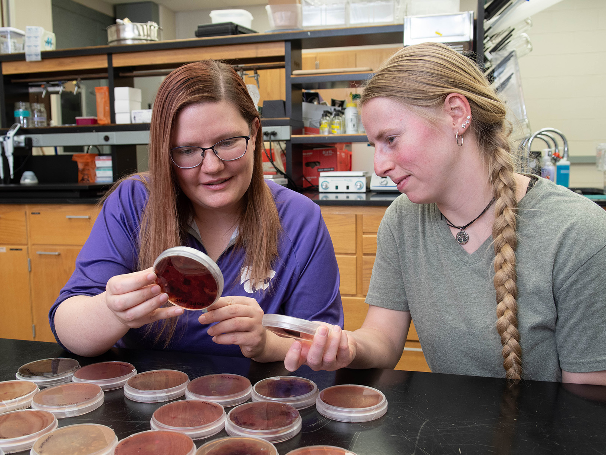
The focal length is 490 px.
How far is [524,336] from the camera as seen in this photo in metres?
1.01

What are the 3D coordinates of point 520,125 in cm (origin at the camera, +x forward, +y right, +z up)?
(118, 52, 24)

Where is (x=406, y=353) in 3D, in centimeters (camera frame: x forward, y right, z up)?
(273, 58, -70)

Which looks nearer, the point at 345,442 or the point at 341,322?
the point at 345,442

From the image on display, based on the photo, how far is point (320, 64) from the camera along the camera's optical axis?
17.4ft

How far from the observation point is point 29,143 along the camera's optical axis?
3.37 m

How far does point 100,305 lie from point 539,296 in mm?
873

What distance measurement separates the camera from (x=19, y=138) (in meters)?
3.35

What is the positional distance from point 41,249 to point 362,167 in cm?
372

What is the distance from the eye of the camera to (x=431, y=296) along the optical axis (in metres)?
1.10

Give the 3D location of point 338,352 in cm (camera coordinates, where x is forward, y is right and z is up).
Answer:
(87, 6, -22)

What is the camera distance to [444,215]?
1.14 meters

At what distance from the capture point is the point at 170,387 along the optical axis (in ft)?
2.63

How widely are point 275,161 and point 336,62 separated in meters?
2.01

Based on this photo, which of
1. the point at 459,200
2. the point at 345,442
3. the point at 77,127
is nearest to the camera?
the point at 345,442

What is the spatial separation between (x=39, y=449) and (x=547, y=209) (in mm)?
992

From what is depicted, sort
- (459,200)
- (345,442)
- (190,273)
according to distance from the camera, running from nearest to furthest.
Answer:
(345,442)
(190,273)
(459,200)

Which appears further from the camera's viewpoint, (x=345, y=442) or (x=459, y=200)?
(x=459, y=200)

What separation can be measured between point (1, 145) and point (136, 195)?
2.74 m

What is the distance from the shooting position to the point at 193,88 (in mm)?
1062

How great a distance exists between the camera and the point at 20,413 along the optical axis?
0.73 meters

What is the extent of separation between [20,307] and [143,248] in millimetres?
2405

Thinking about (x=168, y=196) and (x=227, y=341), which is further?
(x=168, y=196)
